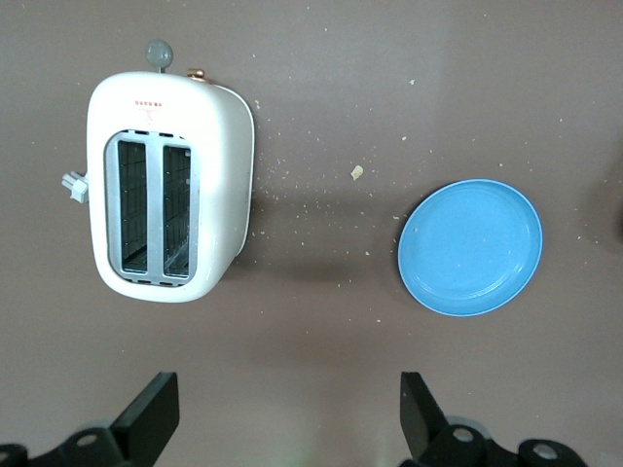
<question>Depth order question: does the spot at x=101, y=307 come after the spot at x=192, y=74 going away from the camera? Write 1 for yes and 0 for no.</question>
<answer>1</answer>
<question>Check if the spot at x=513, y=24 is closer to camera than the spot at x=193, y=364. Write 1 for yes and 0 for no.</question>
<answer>1</answer>
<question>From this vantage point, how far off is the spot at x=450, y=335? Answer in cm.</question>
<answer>~58 cm</answer>
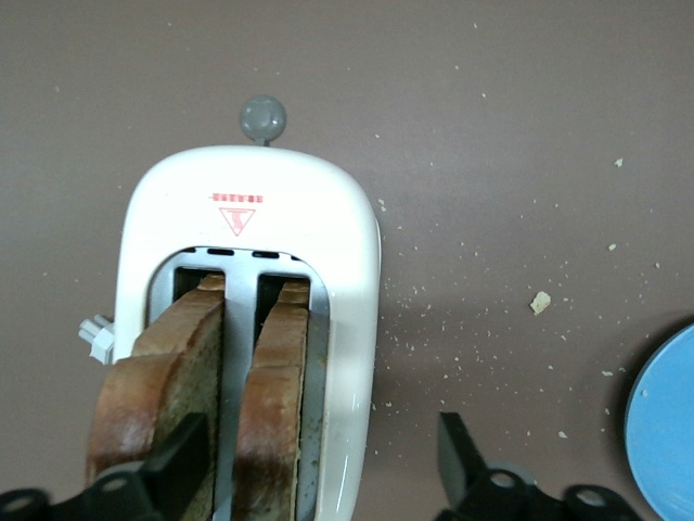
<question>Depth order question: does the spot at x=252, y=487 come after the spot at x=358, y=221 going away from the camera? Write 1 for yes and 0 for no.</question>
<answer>0</answer>
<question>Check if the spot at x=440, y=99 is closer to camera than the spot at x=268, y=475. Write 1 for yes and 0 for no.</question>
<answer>0</answer>
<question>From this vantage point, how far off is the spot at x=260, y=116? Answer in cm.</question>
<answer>~21 cm</answer>
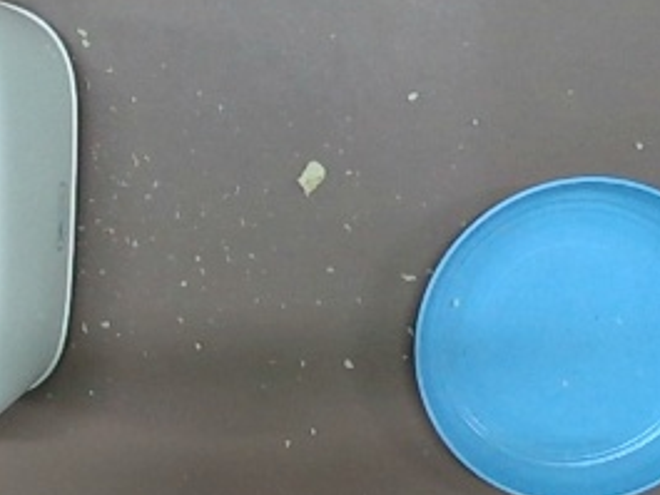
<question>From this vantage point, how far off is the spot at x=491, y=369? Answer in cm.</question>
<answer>~59 cm</answer>
